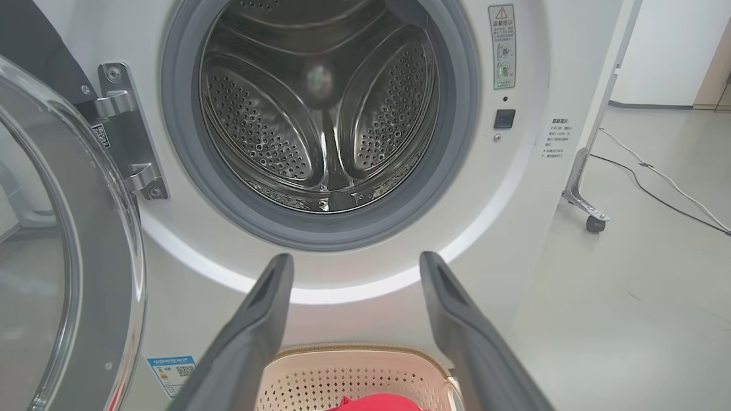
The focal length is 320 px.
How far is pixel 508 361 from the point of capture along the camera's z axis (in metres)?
0.07

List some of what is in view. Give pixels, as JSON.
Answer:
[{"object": "steel drum", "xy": [325, 106]}]

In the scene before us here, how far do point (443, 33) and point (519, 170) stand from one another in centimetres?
17.4

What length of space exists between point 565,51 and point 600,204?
3.544 ft

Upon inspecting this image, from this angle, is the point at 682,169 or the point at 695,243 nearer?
the point at 695,243

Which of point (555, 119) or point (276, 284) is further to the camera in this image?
point (555, 119)

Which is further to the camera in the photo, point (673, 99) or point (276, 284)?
point (673, 99)

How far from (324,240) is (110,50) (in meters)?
0.28

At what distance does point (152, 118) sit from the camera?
30.5 centimetres

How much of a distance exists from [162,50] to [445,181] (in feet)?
1.03

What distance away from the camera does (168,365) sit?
1.481 feet

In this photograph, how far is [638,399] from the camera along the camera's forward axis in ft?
1.78

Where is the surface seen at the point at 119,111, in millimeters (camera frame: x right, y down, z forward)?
(-216, -82, 274)

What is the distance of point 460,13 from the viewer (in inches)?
11.82

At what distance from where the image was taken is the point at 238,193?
372 mm

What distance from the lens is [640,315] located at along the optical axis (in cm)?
71.4

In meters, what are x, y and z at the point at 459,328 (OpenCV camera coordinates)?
(0.021, 0.028, 0.074)

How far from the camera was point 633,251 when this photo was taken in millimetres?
936
